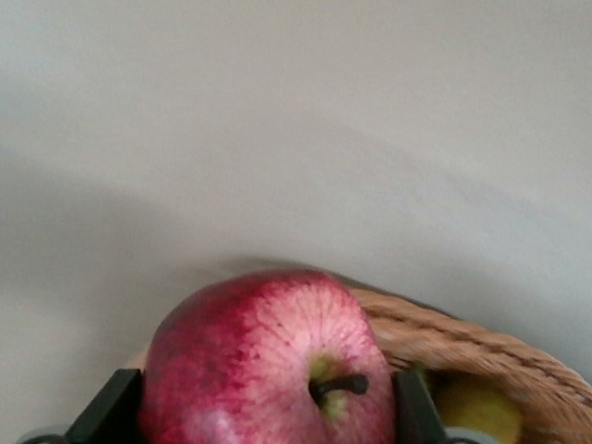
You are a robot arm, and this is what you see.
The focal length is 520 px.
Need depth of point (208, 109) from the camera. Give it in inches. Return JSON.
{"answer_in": 12.3}
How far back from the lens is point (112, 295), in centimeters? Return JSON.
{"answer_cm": 31.6}
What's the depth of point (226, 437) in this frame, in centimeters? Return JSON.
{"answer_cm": 11.8}
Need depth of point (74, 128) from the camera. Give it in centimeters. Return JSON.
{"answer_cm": 30.1}
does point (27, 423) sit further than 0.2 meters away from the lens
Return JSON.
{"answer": true}
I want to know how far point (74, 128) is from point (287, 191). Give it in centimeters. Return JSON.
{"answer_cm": 13.1}
